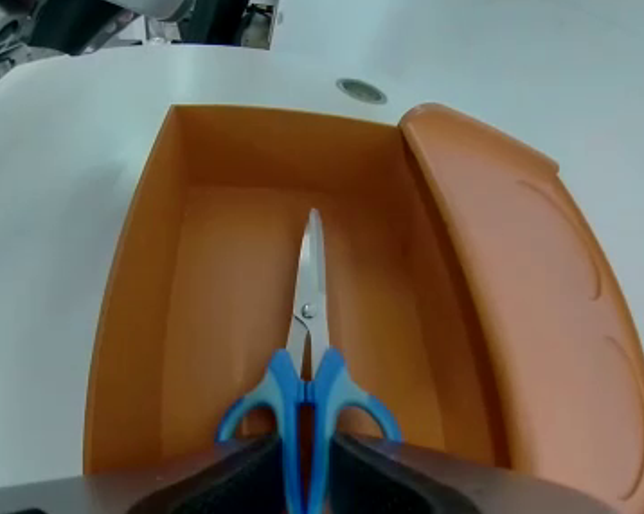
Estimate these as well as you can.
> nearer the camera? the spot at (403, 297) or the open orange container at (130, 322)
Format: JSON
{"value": "open orange container at (130, 322)"}
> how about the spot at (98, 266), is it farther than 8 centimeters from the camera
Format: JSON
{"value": true}
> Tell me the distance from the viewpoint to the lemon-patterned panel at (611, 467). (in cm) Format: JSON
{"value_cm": null}
